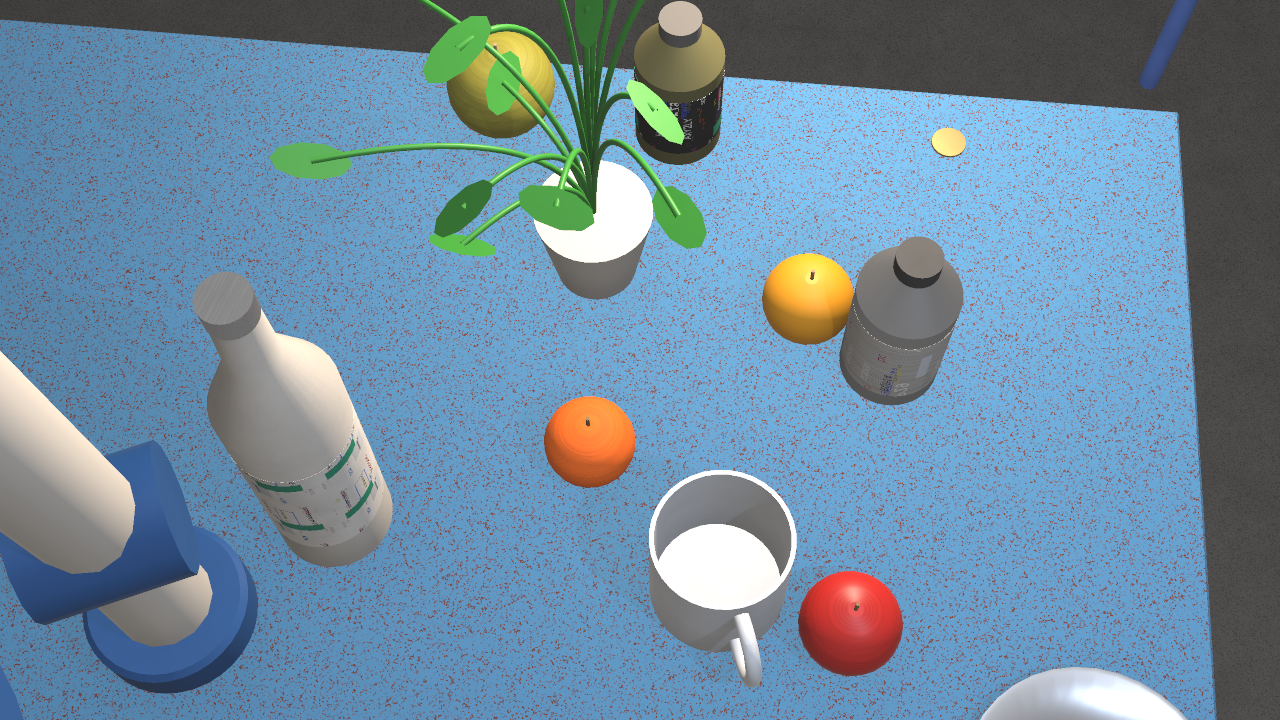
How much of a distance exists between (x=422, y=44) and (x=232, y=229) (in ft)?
4.077

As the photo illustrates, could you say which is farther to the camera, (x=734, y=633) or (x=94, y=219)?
(x=94, y=219)

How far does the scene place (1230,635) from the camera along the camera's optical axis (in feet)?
6.212

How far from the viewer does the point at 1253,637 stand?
6.208 ft

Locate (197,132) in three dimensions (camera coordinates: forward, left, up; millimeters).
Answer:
(1165, 338, 174)

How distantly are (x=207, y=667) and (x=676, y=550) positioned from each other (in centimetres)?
30.6

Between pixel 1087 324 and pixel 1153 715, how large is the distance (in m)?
0.281

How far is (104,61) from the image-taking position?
3.924 ft

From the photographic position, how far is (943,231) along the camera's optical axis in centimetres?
112.1

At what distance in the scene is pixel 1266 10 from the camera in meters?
2.325

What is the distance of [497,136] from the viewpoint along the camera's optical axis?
3.715 ft

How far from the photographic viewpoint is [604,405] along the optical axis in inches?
39.55

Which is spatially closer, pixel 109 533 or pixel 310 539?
pixel 109 533

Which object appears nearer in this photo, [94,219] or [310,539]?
[310,539]

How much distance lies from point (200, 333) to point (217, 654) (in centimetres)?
24.9

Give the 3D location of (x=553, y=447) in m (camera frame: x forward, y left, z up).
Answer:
(0.999, 0.057, -0.057)

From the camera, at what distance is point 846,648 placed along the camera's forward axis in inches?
36.61

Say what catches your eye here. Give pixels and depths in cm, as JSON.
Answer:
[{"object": "coin", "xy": [948, 142], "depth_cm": 115.3}]
